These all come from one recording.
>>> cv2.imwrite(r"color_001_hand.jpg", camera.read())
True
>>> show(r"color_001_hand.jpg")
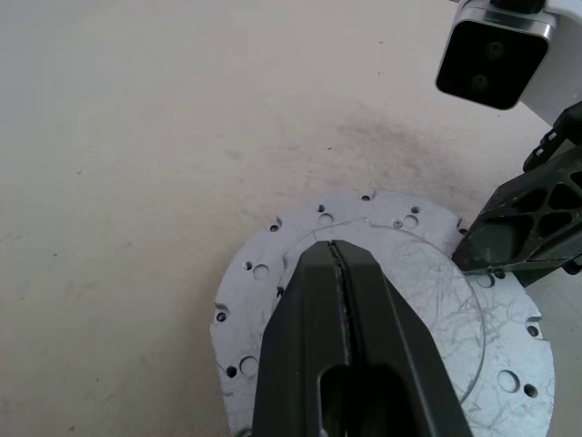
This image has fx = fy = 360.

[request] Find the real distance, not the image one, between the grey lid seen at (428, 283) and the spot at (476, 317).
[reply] 16 mm.
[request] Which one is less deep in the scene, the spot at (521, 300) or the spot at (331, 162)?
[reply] The spot at (521, 300).
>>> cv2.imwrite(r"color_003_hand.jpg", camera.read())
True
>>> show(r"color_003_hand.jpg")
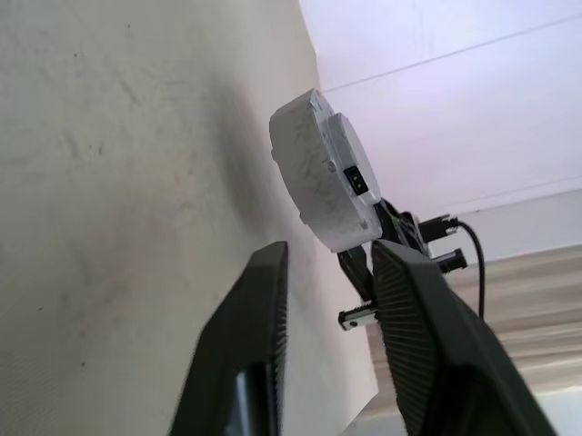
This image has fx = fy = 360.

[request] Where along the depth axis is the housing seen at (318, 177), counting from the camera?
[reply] 169 mm.
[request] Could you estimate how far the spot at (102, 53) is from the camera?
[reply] 124 mm.
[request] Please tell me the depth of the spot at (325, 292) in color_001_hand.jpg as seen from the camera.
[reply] 66 mm.
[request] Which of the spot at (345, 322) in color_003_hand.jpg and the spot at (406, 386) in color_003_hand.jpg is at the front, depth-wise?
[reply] The spot at (406, 386) in color_003_hand.jpg.
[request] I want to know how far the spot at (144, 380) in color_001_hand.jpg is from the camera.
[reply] 118 mm.
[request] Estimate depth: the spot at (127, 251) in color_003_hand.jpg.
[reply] 117 mm.
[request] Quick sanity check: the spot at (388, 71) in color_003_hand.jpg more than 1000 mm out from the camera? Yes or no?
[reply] No.
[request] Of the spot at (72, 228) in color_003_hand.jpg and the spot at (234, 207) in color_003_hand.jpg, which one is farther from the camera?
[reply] The spot at (234, 207) in color_003_hand.jpg.
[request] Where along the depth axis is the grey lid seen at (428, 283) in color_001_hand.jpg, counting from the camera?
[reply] 107 mm.
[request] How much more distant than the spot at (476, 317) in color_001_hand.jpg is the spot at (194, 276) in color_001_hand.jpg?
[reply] 44 mm.
